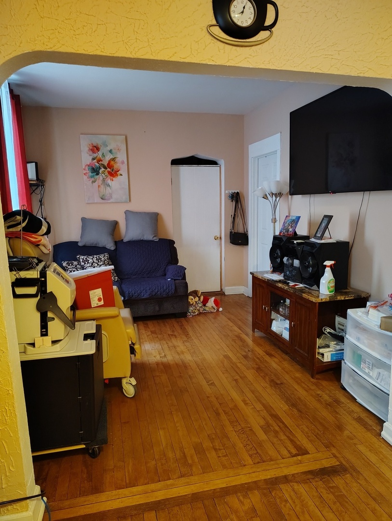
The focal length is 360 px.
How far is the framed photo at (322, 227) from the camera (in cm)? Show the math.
Edges: (329, 214), (316, 240)
True size ~ 24.8 cm
Size in the image = sqrt((329 - 316)**2 + (240 - 214)**2) = 29 px
Depth = focal length * true size / size in the image = 360 * 24.8 / 29 = 307.9 cm
